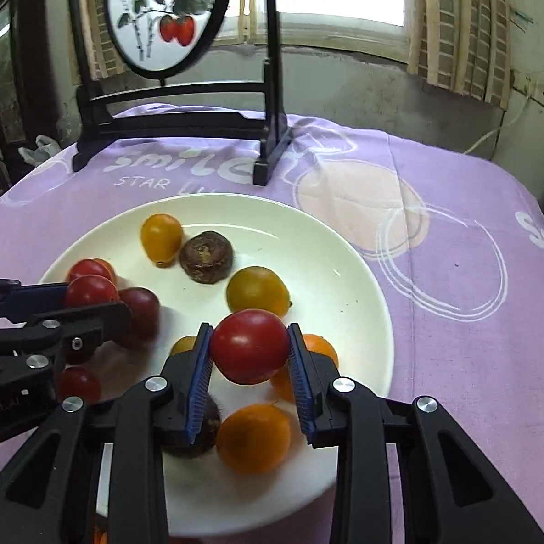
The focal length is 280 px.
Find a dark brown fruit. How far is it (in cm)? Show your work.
Location: (206, 256)
Opposite edges: (184, 270), (231, 246)
Span in pixels = √((231 - 184)² + (270 - 246)²) = 53 px
Physical span ≈ 4.0 cm
Depth = focal length × physical span / span in pixels = 280 × 4.0 / 53 = 21.1 cm
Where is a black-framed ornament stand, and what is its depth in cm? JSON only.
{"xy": [101, 128], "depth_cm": 43.8}
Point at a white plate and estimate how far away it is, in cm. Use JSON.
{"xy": [339, 302], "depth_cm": 19.3}
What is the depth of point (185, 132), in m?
0.397
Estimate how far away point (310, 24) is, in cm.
68.4
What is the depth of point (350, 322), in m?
0.179
